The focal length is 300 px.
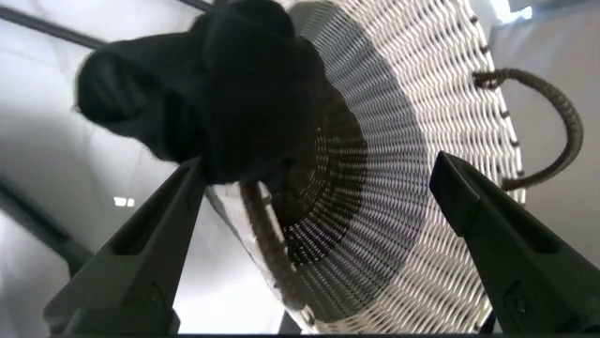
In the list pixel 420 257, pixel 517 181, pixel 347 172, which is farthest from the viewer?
pixel 347 172

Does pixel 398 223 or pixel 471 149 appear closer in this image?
pixel 471 149

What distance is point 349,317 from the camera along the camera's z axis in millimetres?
469

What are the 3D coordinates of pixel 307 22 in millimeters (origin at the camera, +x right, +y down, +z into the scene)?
(14, -205, 430)

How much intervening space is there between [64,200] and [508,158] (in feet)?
2.33

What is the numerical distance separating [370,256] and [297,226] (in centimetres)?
19.2

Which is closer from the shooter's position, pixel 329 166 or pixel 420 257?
pixel 420 257

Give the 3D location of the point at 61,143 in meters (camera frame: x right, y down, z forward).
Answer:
(-0.428, -0.042, 0.543)

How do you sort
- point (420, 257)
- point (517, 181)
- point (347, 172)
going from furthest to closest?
point (347, 172)
point (420, 257)
point (517, 181)

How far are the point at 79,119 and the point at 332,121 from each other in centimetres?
47.1

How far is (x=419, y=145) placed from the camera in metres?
0.48

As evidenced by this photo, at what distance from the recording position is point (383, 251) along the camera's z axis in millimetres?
535

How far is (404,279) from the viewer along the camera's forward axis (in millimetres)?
477

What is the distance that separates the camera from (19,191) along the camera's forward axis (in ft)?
1.70

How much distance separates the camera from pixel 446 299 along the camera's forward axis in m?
0.41

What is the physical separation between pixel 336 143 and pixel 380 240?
0.21 m

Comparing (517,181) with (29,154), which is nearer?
(517,181)

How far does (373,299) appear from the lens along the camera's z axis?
48.7cm

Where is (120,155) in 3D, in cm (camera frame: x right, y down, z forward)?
(-34.8, -2.2, 59.1)

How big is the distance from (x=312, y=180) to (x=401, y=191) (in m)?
0.21

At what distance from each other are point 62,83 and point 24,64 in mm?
56

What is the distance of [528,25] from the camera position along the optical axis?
3.047ft

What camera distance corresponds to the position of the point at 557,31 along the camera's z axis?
87.3 cm
